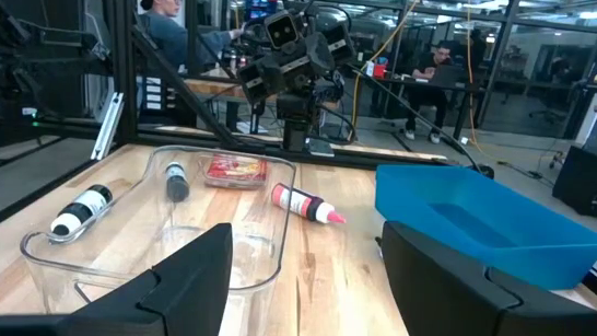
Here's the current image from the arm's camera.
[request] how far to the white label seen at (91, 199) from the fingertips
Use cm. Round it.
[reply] 42 cm
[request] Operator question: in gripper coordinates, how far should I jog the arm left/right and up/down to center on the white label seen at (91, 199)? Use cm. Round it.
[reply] 25 cm left / 12 cm down
